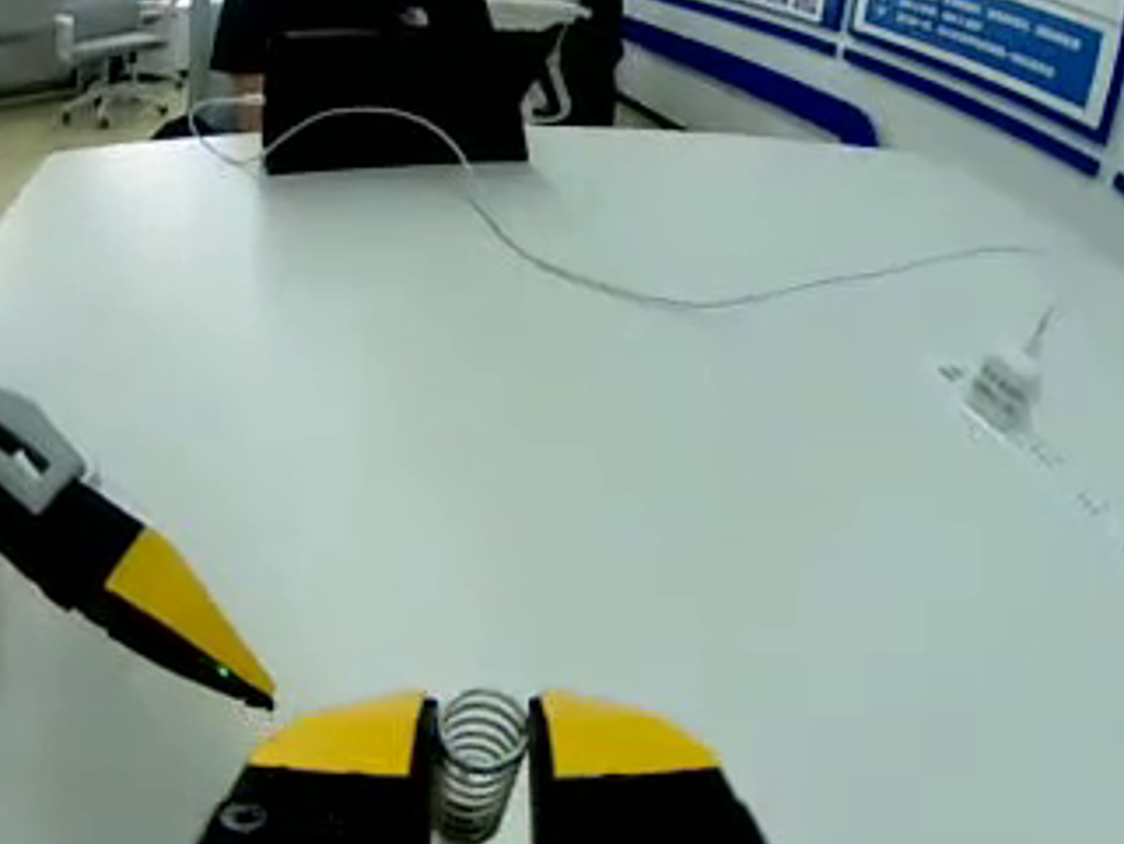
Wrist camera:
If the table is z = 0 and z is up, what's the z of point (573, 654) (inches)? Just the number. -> 0.0
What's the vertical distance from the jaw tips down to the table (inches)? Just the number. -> 3.1
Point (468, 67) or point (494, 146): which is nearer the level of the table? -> point (494, 146)
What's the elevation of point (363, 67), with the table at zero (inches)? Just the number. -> 3.5
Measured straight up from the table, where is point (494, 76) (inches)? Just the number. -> 3.2
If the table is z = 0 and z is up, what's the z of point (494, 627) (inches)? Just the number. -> 0.0
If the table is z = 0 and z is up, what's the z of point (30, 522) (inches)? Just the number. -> 3.2
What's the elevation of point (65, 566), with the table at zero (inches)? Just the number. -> 3.0
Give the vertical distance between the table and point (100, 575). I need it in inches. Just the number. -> 2.9
